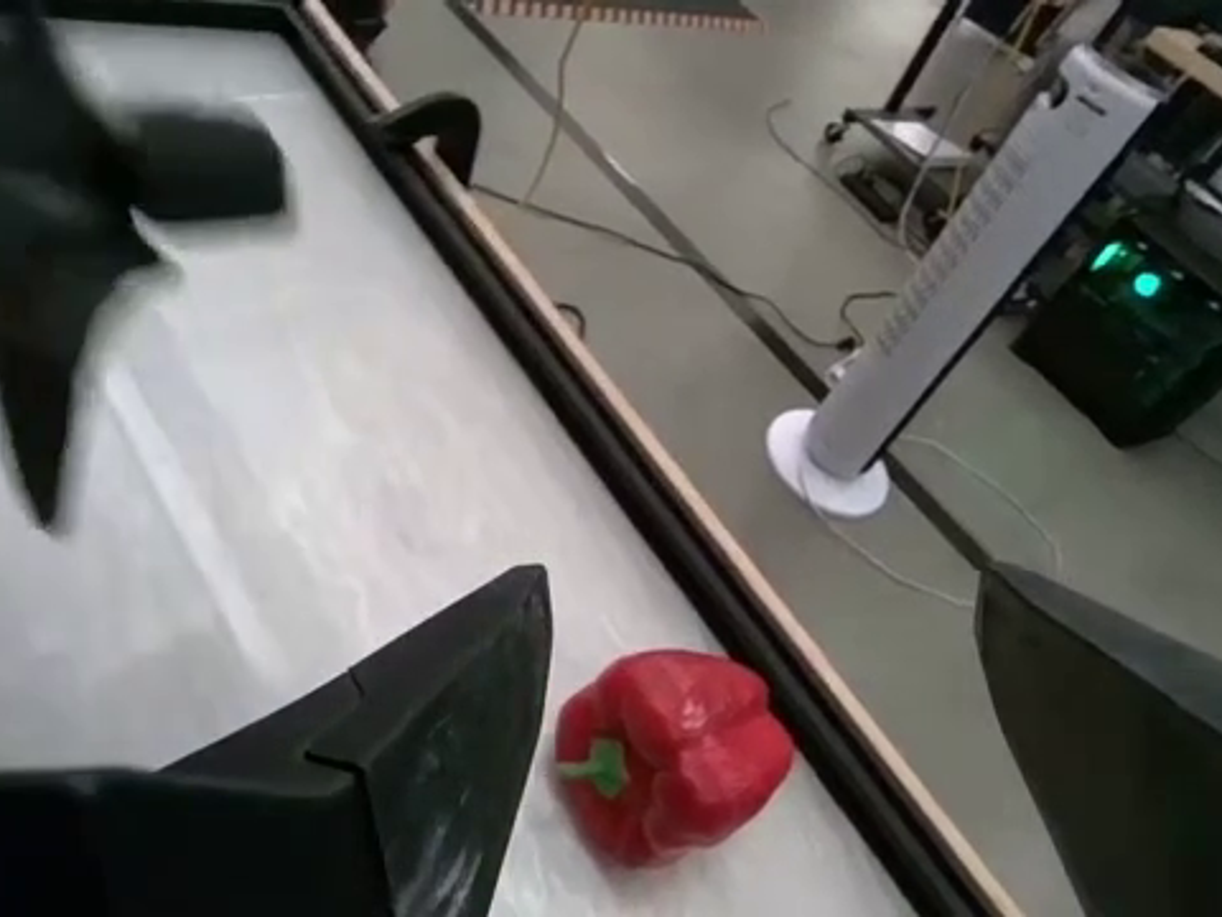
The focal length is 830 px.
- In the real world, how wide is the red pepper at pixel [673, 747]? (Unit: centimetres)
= 8.4
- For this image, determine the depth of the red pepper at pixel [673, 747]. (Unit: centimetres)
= 27.6
